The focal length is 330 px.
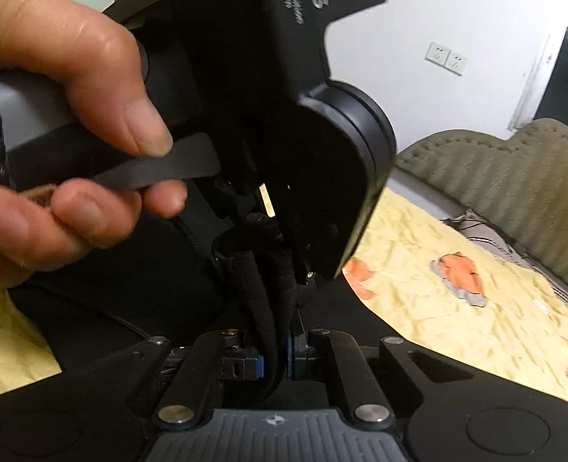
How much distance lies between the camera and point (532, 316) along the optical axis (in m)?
0.430

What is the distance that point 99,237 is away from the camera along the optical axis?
93 millimetres

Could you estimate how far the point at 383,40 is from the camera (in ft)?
4.112

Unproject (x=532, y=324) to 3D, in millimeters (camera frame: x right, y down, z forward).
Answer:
(387, 141, 398)

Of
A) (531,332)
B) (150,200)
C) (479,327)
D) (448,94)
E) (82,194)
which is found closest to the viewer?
(82,194)

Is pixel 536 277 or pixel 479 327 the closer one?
pixel 479 327

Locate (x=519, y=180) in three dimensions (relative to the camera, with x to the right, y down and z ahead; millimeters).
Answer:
(950, -209, 1096)

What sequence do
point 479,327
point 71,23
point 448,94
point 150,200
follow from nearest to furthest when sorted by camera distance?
point 71,23, point 150,200, point 479,327, point 448,94

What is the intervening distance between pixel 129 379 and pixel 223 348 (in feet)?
0.110

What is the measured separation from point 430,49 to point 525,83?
0.439m

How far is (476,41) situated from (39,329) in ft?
5.180

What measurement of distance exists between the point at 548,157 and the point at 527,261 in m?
0.431

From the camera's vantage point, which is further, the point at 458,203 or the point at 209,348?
the point at 458,203

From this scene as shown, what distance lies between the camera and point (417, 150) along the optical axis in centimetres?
127.9

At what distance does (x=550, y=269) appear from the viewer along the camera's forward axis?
109.0cm

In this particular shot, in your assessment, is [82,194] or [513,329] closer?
[82,194]

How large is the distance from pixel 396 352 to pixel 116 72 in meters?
0.105

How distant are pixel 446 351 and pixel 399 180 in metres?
1.208

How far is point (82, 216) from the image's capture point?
8.5 centimetres

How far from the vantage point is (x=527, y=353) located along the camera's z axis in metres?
0.311

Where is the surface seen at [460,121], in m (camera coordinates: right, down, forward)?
(0.732, -0.455, 1.195)

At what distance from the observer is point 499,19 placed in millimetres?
995

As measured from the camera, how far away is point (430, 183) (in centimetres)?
128.0
